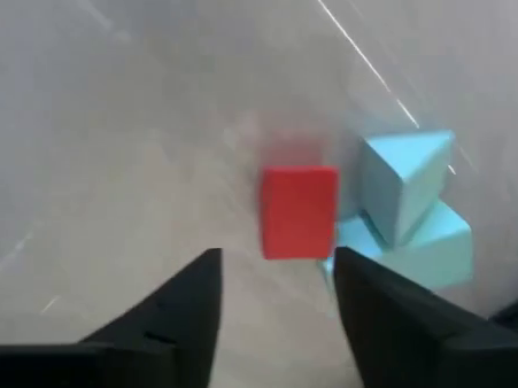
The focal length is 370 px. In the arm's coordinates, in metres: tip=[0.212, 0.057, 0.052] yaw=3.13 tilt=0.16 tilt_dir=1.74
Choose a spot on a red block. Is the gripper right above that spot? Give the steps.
Red block: at (298, 212)
Where the gripper would land: (275, 198)
Offset right in the image ≈ 0.009 m
Offset up in the image ≈ -0.006 m
Image right, in the arm's axes = (cos(yaw), sin(yaw)) = (cos(3.13), sin(3.13)) = (-1.000, 0.012)
Image up, in the arm's axes = (-sin(yaw), cos(yaw)) = (-0.012, -1.000)
Move = offset right × image right + offset up × image up = 0.009 × (-1.000, 0.012) + (-0.006) × (-0.012, -1.000) = (-0.009, 0.006) m
Target = tip + move = (0.212, 0.057) + (-0.009, 0.006) = (0.203, 0.063) m
Length of the move = √((-0.009)² + 0.006²) = 0.011 m
Lined up (within 0.02 m)? 0.011 < 0.02, so yes
